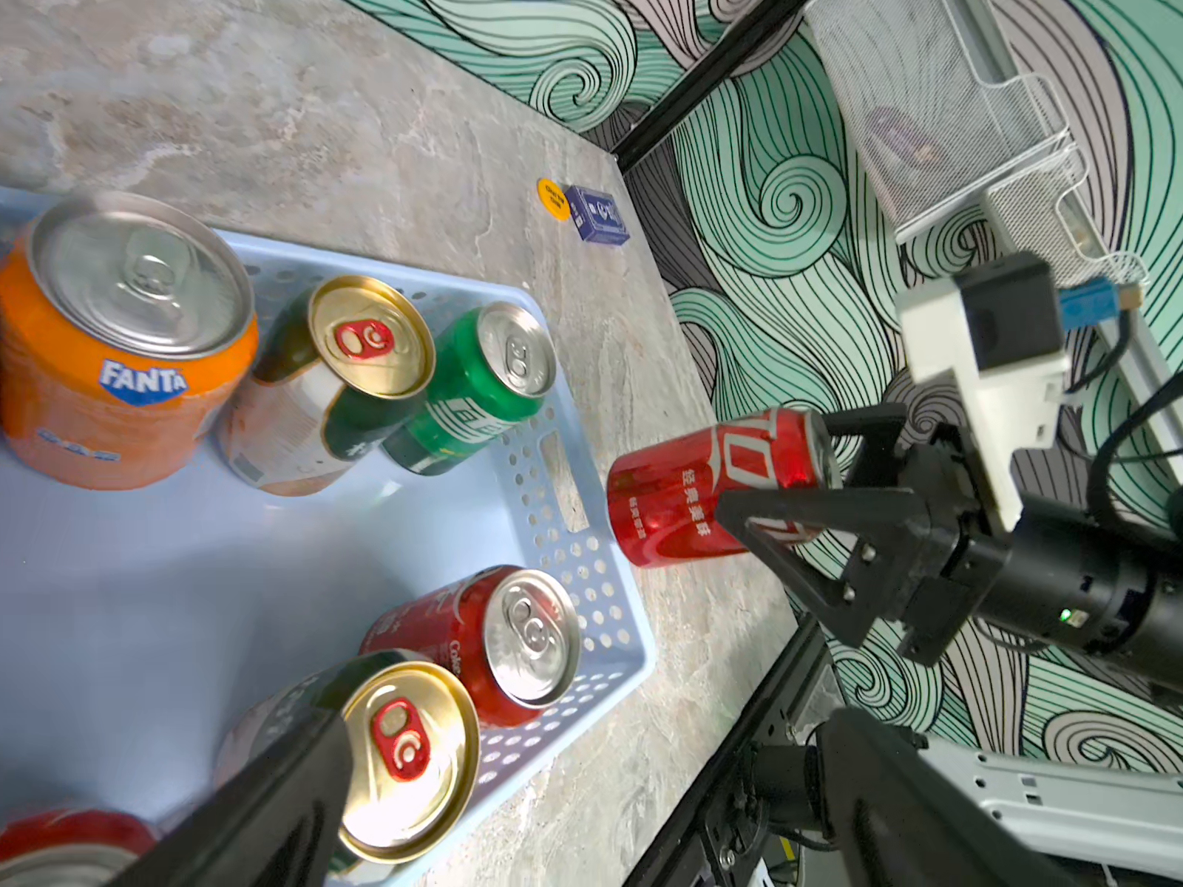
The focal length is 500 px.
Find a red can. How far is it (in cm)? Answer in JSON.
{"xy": [698, 491], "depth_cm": 25.0}
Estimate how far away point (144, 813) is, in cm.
19.1
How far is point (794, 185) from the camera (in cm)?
68.3
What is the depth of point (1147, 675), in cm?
19.5
